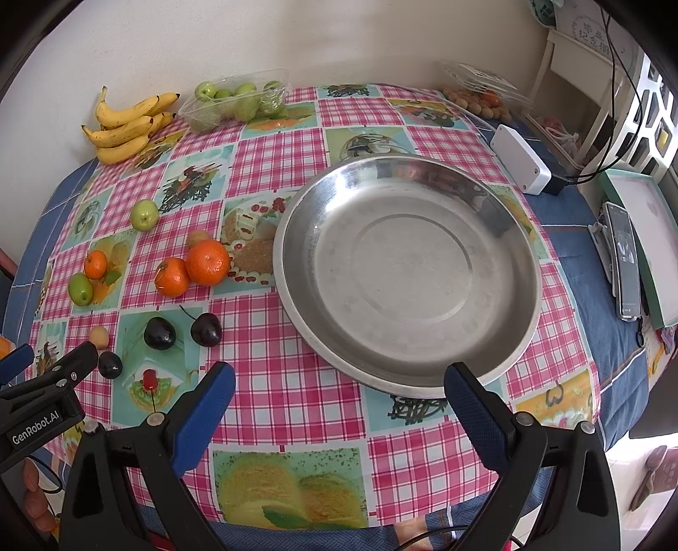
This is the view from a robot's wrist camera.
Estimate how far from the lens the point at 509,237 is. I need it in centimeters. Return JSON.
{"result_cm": 21.3}
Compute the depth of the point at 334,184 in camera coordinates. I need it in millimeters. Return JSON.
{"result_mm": 237}
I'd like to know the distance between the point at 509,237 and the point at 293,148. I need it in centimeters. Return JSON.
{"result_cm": 27.8}
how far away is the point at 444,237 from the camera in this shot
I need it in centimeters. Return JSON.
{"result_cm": 23.6}
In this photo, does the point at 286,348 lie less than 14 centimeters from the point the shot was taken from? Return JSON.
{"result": false}
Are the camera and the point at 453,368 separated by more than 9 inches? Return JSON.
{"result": false}
